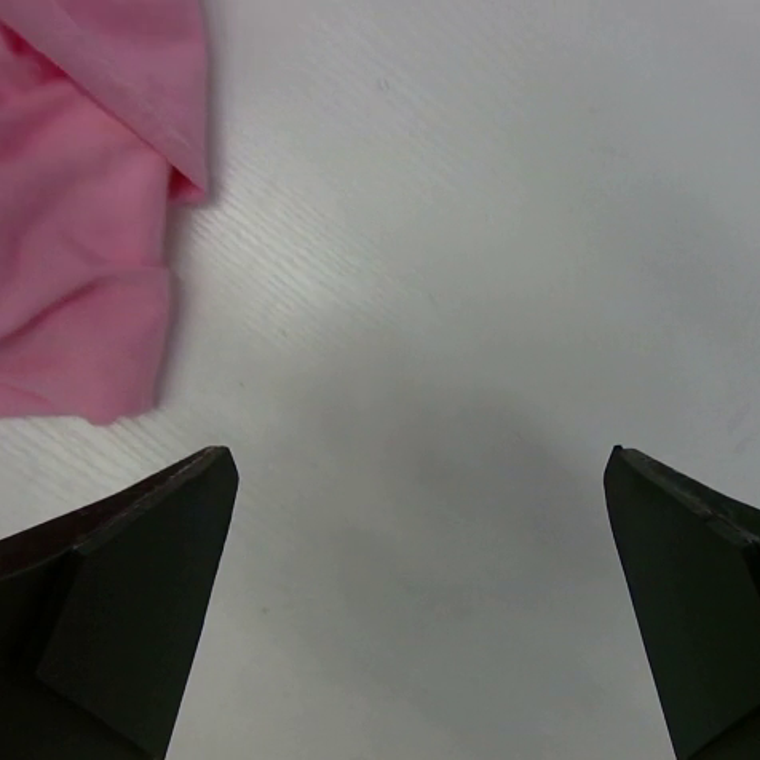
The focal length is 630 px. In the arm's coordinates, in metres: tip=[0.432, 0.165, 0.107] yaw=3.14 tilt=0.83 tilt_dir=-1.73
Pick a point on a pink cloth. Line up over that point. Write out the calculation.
Pink cloth: pixel (58, 104)
Spot straight below the gripper: (379, 418)
Error right in the image ≈ -0.110 m
Error up in the image ≈ 0.112 m
Image right, in the arm's axes = (cos(yaw), sin(yaw)) = (cos(3.14), sin(3.14)) = (-1.000, 0.002)
Image up, in the arm's axes = (-sin(yaw), cos(yaw)) = (-0.002, -1.000)
Move = error right * image right + error up * image up = -0.110 * (-1.000, 0.002) + 0.112 * (-0.002, -1.000) = (0.110, -0.112) m
Target = tip + move = (0.432, 0.165) + (0.110, -0.112) = (0.542, 0.053) m
Length of the move = sqrt(0.110^2 + (-0.112)^2) = 0.157 m
Lined up before moving (within 0.02 m)? 0.157 >= 0.02, so no
